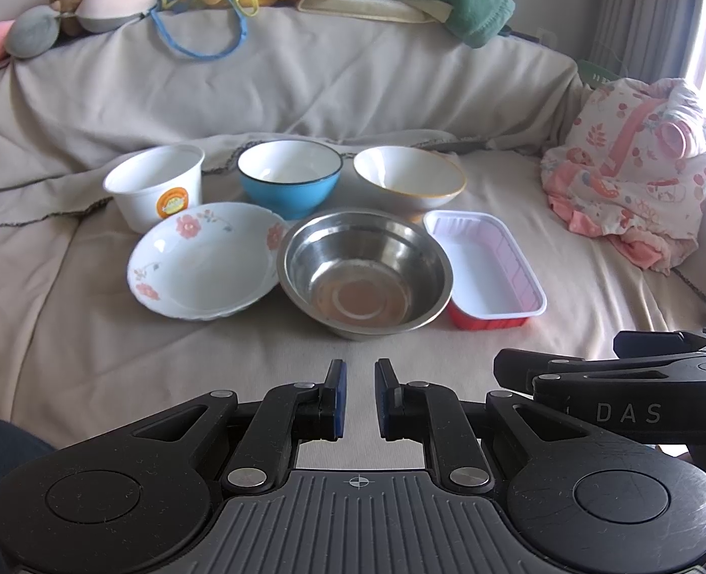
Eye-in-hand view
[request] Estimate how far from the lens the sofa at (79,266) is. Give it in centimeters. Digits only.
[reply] 42.7
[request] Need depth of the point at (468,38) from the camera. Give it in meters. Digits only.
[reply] 0.608
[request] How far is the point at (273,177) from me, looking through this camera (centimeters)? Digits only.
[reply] 52.6
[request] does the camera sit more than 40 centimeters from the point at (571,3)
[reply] Yep
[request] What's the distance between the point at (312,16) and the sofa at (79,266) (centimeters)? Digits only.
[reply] 57.6
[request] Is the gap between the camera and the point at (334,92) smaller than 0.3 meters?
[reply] Nope
